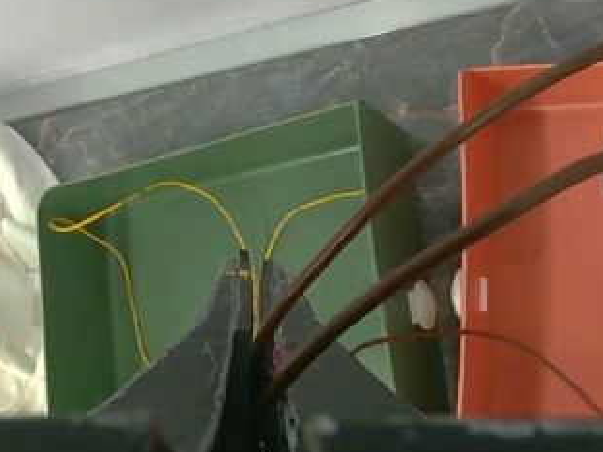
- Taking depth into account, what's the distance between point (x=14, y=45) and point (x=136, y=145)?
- Approx. 9.7 cm
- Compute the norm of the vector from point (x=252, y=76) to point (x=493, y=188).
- Approx. 15.6 cm
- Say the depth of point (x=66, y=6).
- Approx. 40.4 cm
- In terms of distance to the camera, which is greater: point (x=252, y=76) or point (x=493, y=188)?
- Point (x=252, y=76)
